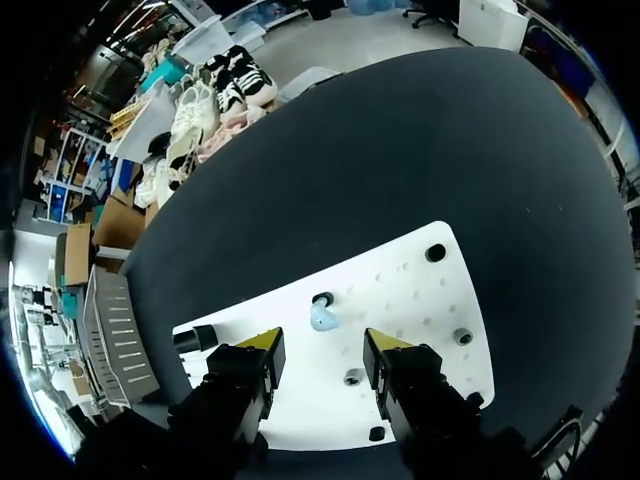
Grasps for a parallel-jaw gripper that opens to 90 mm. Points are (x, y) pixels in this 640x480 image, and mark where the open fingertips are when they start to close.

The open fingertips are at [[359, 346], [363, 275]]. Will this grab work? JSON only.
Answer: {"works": false, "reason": "slips"}

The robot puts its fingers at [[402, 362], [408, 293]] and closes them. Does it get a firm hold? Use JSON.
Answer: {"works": false, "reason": "misses"}

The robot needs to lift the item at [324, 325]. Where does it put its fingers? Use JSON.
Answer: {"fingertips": [[308, 342], [357, 279]]}

